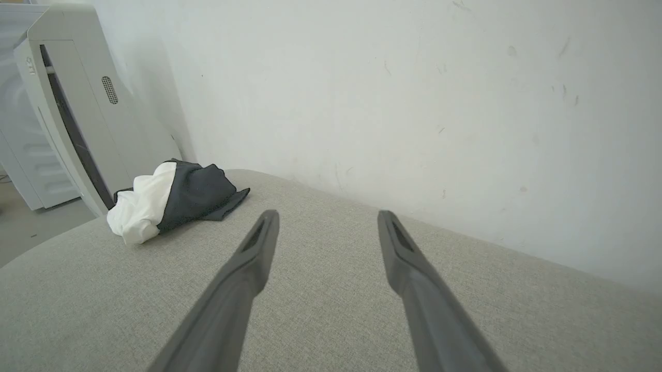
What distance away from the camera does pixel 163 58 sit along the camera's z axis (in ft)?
3.047

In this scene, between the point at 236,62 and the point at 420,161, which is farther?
the point at 236,62

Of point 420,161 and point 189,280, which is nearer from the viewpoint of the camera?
point 189,280

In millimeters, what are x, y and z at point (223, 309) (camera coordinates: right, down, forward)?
(-28, 32, 66)

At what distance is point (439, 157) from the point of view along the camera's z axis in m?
0.492

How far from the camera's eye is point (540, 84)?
0.361m

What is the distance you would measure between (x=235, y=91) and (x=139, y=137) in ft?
1.421

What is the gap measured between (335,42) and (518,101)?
0.354 m

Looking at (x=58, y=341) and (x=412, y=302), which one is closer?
(x=412, y=302)

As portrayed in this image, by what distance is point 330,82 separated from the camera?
1.859 feet

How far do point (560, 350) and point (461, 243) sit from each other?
16.5 cm

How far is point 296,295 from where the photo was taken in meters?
0.266

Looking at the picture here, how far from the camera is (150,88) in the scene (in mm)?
1093

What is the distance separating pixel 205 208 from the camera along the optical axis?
0.409 m

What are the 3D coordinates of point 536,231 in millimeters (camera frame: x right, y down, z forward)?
(368, 80, 442)

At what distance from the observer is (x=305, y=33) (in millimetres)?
554

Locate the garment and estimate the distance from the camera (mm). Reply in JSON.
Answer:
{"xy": [170, 199], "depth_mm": 378}

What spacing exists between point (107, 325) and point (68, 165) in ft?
2.806
